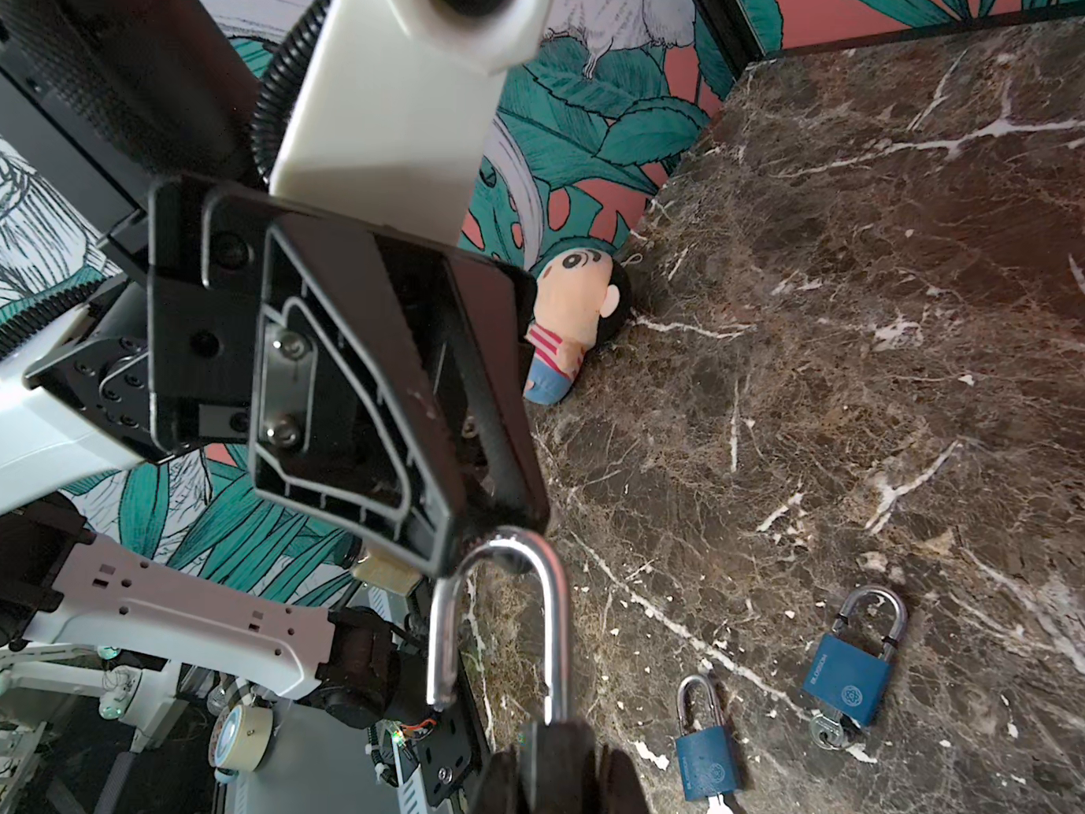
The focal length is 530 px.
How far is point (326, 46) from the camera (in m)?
0.114
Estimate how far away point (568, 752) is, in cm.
8.0
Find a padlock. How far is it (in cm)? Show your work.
Pixel: (849, 675)
Endpoints: (835, 708), (882, 587)
Apparent size = √((882 − 835)² + (708 − 587)²) = 130 px
True size ≈ 7.3 cm
Distance from the camera = focal length × true size / apparent size = 530 × 7.3 / 130 = 29.8 cm
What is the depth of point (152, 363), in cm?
12.6
